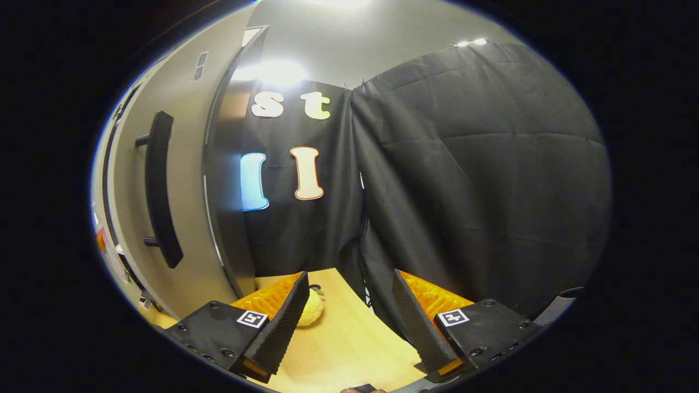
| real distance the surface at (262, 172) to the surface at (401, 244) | 74 centimetres |
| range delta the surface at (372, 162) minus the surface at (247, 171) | 24 centimetres |
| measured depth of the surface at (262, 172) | 72 centimetres |
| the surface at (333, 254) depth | 95 centimetres |
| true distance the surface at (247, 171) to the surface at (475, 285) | 107 centimetres |
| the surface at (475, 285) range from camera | 44 centimetres |
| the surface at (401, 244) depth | 73 centimetres |
